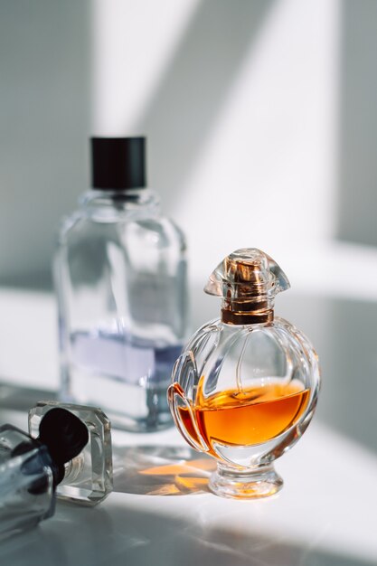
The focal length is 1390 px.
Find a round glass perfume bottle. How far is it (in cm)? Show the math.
Location: (246, 380)
Endpoints: (240, 497), (251, 249)
Size in the image = sqrt((251 - 240)^2 + (497 - 249)^2) = 248 px
Physical size ≈ 10.2 cm
Distance = focal length * physical size / size in the image = 1390 * 10.2 / 248 = 57.2 cm
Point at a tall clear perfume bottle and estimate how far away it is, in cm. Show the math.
Location: (119, 292)
Endpoints: (117, 140), (125, 428)
Size in the image = sqrt((125 - 117)^2 + (428 - 140)^2) = 288 px
Physical size ≈ 14.0 cm
Distance = focal length * physical size / size in the image = 1390 * 14.0 / 288 = 67.6 cm
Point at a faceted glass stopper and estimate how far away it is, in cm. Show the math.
Location: (89, 461)
Endpoints: (65, 403), (98, 502)
Size in the image = sqrt((98 - 65)^2 + (502 - 403)^2) = 104 px
Physical size ≈ 4.2 cm
Distance = focal length * physical size / size in the image = 1390 * 4.2 / 104 = 56.1 cm
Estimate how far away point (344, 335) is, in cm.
81.8
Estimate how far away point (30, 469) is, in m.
0.542
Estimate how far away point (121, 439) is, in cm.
64.5
